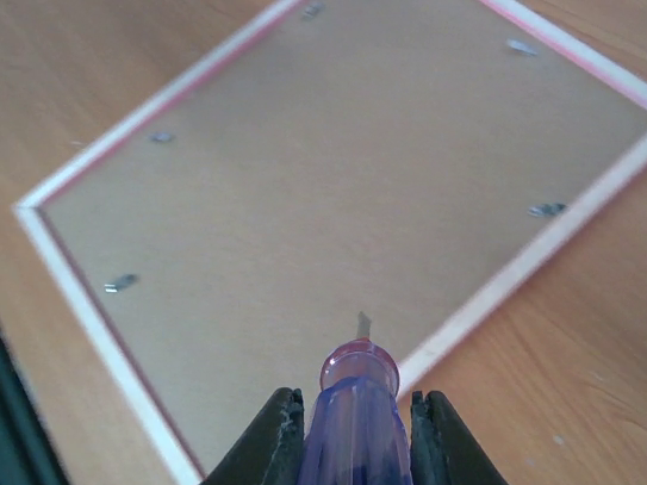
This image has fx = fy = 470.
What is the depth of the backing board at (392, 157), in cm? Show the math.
True size ≈ 45.1 cm
Edge pixels: (114, 373), (558, 29)
Size in pixels = sqrt((558 - 114)^2 + (373 - 29)^2) = 562 px
Distance = focal length * true size / size in pixels = 470 * 45.1 / 562 = 37.7 cm
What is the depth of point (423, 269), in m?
0.331
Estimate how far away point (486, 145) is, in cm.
35.8
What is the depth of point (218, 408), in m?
0.323
